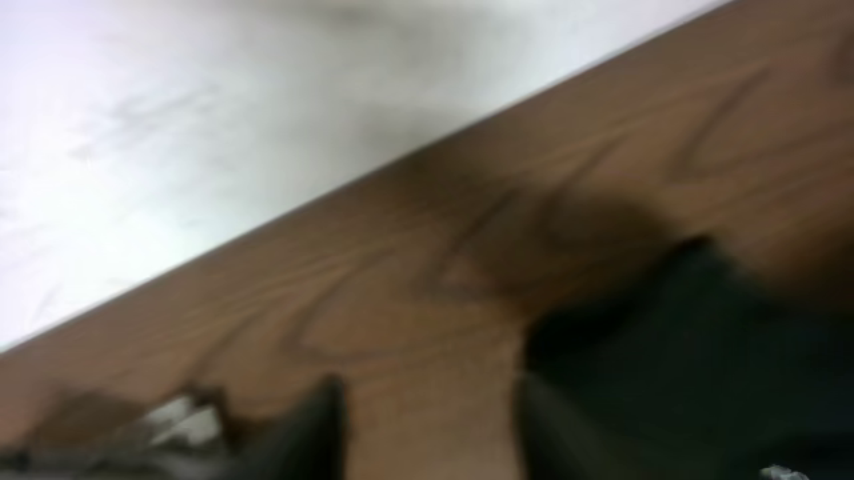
**Question:** Left/right offset of the dark fabric located at 686,384 with respect to the end effector? Roughly is fine.
**Answer:** right by 16 cm

**Question:** Teleop check — nudging the hand 6 cm forward, would it still be short of the dark fabric located at 686,384? True or false?
**Answer:** true

